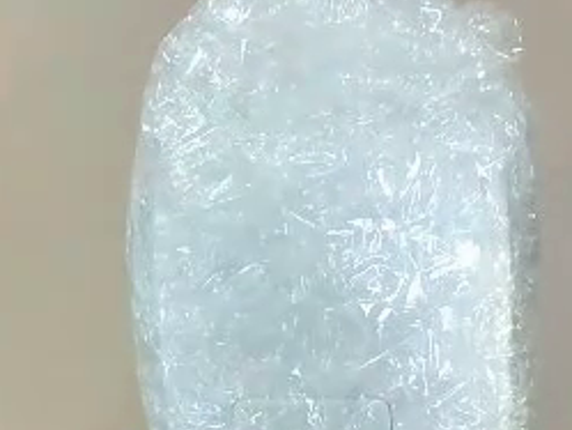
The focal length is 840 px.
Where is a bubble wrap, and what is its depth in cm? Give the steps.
Pixel: (334, 228)
Endpoints: (141, 364), (527, 364)
Size in the image = 527 - 141 = 386 px
Actual size ≈ 4.7 cm
Distance from the camera = focal length · actual size / size in the image = 840 · 4.7 / 386 = 10.2 cm
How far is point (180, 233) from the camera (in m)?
0.096
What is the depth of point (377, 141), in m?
0.093
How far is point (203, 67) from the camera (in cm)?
9.7
